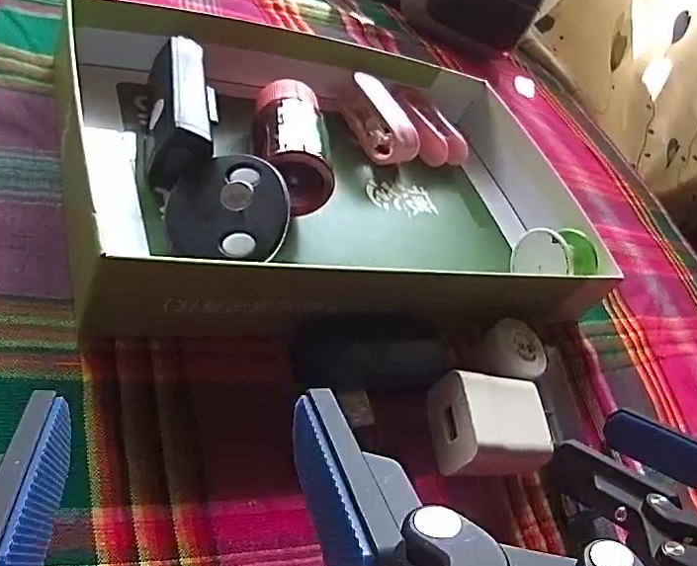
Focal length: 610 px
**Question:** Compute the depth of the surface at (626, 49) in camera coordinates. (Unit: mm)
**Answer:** Somewhere near 655 mm.

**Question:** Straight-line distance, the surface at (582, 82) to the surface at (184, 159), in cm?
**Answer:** Roughly 65.0 cm.

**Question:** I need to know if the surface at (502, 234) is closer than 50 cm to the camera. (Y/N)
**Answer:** Y

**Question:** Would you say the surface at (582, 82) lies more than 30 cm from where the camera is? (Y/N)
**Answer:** Y

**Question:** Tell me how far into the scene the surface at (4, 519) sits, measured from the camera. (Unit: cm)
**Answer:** 7.1 cm or so.

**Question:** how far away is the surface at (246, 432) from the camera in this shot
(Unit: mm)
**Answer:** Estimated at 169 mm.

